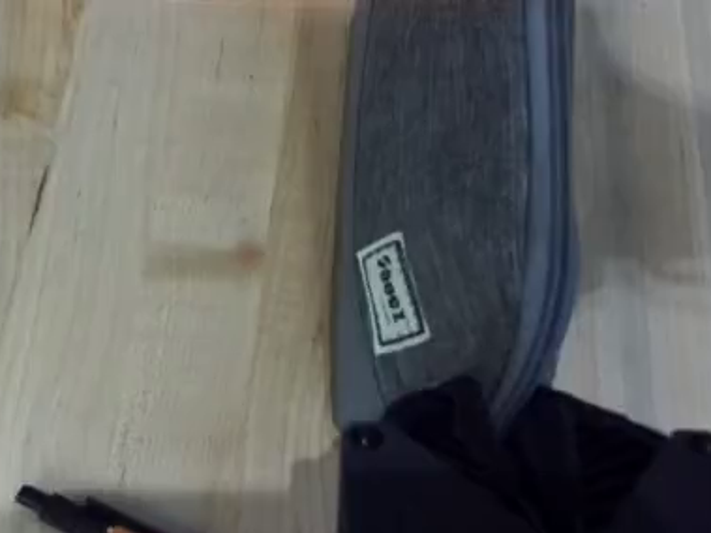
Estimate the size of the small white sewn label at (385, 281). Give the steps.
Real size ≈ 3.7 cm
Edges: (374, 242), (403, 347)
Apparent size = √((403 - 374)² + (347 - 242)²) = 109 px
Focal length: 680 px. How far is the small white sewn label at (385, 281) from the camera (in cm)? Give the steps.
Depth = focal length · real size / apparent size = 680 · 3.7 / 109 = 23.1 cm
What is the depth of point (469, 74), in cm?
21.4
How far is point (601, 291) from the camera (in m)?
0.28
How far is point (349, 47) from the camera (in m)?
0.30
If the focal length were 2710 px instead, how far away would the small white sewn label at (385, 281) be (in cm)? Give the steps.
Depth = focal length · real size / apparent size = 2710 · 3.7 / 109 = 92.0 cm
